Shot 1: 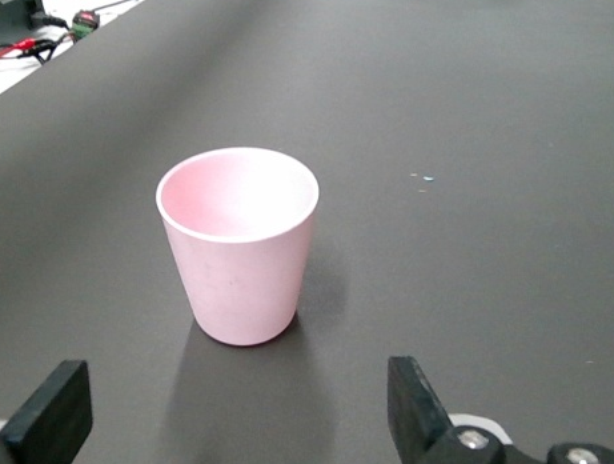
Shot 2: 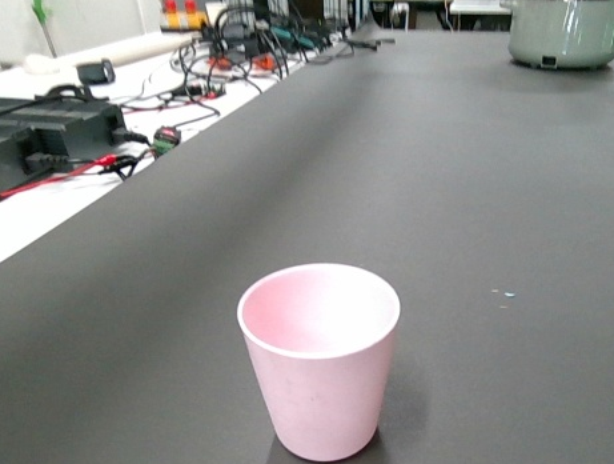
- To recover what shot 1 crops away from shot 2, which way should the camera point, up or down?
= up
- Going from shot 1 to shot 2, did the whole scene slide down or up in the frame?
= down
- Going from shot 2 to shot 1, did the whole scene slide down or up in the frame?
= up
